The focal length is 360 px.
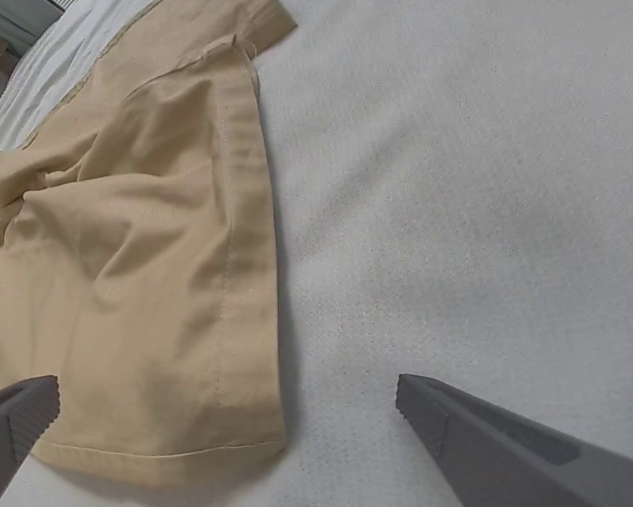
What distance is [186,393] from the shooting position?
4.55 inches

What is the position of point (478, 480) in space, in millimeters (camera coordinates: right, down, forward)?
(35, 46, 69)

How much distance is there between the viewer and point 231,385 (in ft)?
0.380

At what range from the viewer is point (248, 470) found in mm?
125

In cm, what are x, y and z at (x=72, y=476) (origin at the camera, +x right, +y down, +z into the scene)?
(-13.0, 13.5, 16.4)

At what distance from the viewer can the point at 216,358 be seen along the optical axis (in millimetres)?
120

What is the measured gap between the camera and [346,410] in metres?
0.119

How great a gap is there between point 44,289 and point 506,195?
12.09 inches

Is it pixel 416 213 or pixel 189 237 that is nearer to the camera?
pixel 416 213

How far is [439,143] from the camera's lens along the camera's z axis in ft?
0.435

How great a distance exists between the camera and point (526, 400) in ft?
0.311

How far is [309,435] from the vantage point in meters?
0.121

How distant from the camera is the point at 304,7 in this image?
205mm

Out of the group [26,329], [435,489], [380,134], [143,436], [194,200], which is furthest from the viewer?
[26,329]

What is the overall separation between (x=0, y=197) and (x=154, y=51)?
0.783 feet

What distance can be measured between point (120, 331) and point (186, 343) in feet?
0.150

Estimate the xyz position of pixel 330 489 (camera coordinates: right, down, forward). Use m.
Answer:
(0.007, 0.076, 0.111)

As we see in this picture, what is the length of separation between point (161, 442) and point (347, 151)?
135 mm

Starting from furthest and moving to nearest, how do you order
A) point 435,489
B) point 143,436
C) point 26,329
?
1. point 26,329
2. point 143,436
3. point 435,489

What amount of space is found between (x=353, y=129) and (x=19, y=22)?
147.6 cm

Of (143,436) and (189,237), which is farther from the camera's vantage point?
(189,237)

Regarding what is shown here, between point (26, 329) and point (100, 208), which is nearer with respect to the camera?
point (100, 208)

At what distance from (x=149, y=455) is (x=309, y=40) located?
22.0cm
